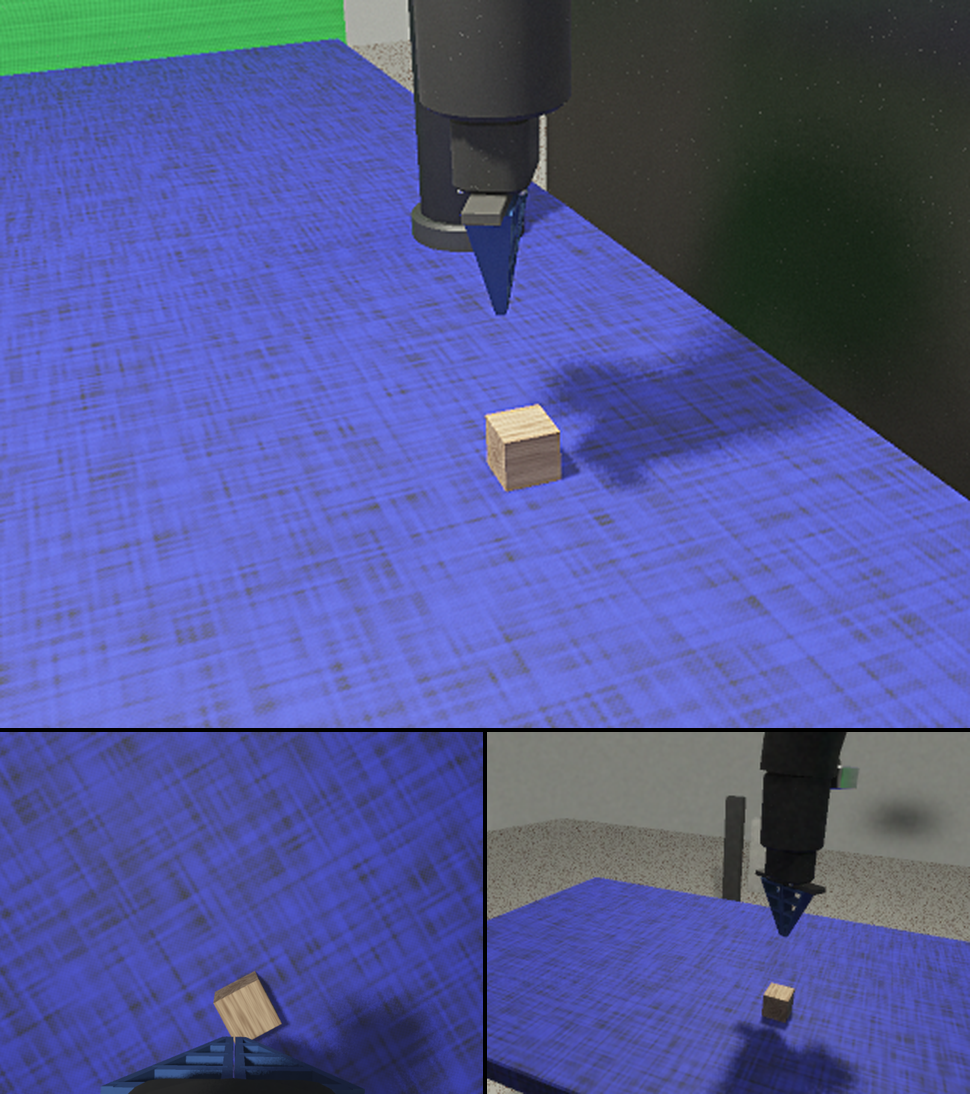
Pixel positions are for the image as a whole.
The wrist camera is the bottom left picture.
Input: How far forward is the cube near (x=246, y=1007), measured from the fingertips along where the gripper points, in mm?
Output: 68 mm
